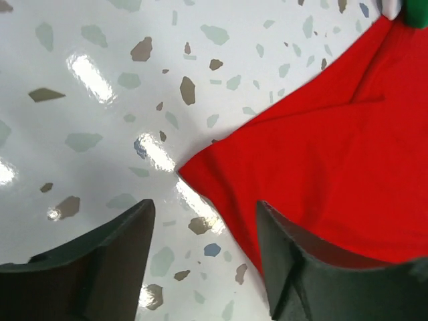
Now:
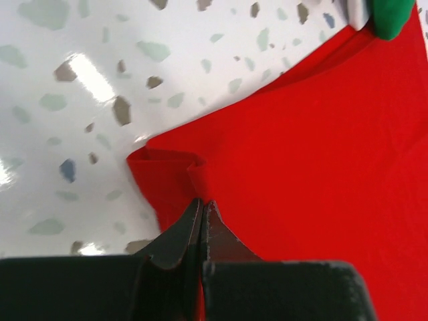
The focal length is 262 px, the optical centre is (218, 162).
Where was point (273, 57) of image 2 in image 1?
[317, 44]
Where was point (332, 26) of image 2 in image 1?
[366, 15]
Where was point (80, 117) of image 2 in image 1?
[152, 96]
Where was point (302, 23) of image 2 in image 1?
[341, 11]
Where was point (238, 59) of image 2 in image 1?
[287, 44]
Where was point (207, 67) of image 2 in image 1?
[261, 51]
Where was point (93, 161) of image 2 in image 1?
[162, 139]
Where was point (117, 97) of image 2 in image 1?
[183, 77]
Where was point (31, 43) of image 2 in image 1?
[111, 24]
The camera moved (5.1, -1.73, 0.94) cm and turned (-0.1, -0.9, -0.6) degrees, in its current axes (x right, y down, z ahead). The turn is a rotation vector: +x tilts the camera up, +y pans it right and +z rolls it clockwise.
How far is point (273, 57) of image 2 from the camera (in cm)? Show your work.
In image 1: (317, 44)
Lens distortion: small
With the camera's turn undone = (317, 44) rotated by (0.1, 0.9, 0.6) degrees = (323, 44)
Disparity in x = 323 - 273 = 50 px
Pixels from centre = 323 - 218 = 105 px
Depth = (focal length · move right - pixels from centre · move ahead) / disparity = (262 · 5.1 - 105 · 0.94) / 50 = (1336.2 - 98.7) / 50 = 1237.5 / 50 = 24.8 cm
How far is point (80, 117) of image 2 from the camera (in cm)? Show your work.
In image 1: (152, 96)
Lens distortion: small
With the camera's turn undone = (152, 96) rotated by (0.1, 0.9, 0.6) degrees = (157, 95)
Disparity in x = 157 - 80 = 77 px
Pixels from centre = 157 - 218 = -61 px
Depth = (focal length · move right - pixels from centre · move ahead) / disparity = (262 · 5.1 - (-61) · 0.94) / 77 = (1336.2 - (-57.34)) / 77 = 1393.54 / 77 = 18.1 cm
